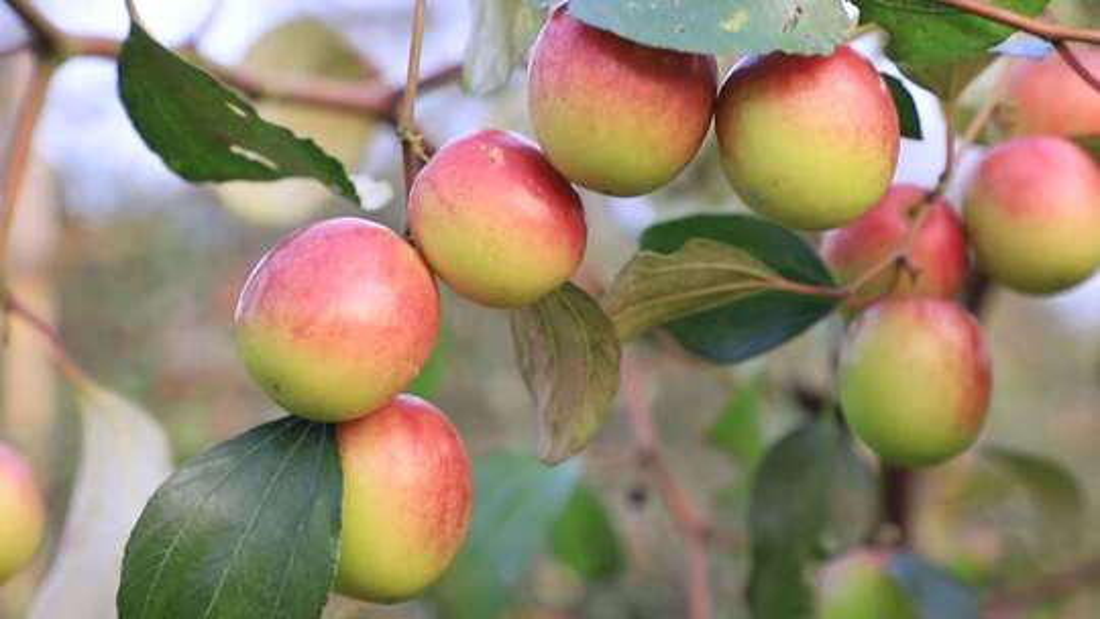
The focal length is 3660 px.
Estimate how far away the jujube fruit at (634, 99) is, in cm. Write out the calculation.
Edges: (528, 59), (710, 125)
Real span ≈ 3.4 cm
Apparent span = sqrt((710 - 528)^2 + (125 - 59)^2) = 194 px
Distance from the camera = focal length * real span / apparent span = 3660 * 3.4 / 194 = 64.1 cm
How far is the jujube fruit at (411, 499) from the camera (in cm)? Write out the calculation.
Edges: (406, 394), (401, 601)
Real span ≈ 3.7 cm
Apparent span = sqrt((406 - 401)^2 + (601 - 394)^2) = 207 px
Distance from the camera = focal length * real span / apparent span = 3660 * 3.7 / 207 = 65.4 cm
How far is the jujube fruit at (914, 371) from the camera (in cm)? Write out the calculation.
Edges: (914, 297), (914, 467)
Real span ≈ 3.3 cm
Apparent span = 467 - 297 = 170 px
Distance from the camera = focal length * real span / apparent span = 3660 * 3.3 / 170 = 71.0 cm
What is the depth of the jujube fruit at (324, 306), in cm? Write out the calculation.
Edges: (234, 319), (439, 319)
Real span ≈ 3.6 cm
Apparent span = 439 - 234 = 205 px
Distance from the camera = focal length * real span / apparent span = 3660 * 3.6 / 205 = 64.3 cm
